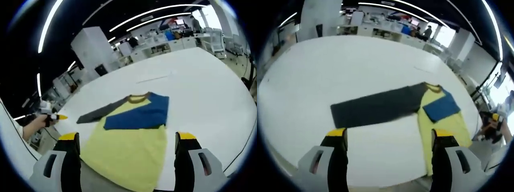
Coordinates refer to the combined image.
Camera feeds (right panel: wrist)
Operator: How far away from the viewer does the blue sleeve at (441, 107) sit, in centimeters?
Robot: 35.8 centimetres
Operator: Estimate the real-world distance between the dark grey sleeve at (373, 107) and the blue sleeve at (441, 107). In centimeters, please.
Robot: 31.9 centimetres
Operator: Which is the far one, the dark grey sleeve at (373, 107) or the white table at (337, 72)?
Robot: the white table
Operator: How far is the person at (427, 32) from where the picture was taken, in centimeters?
Robot: 329.9 centimetres
Operator: How far into the scene is point (374, 101), counting from the camera, in centimeters?
Robot: 28.8 centimetres
Operator: What distance separates the white table at (337, 72) from the person at (427, 32), in centimeters?
Robot: 493.5 centimetres
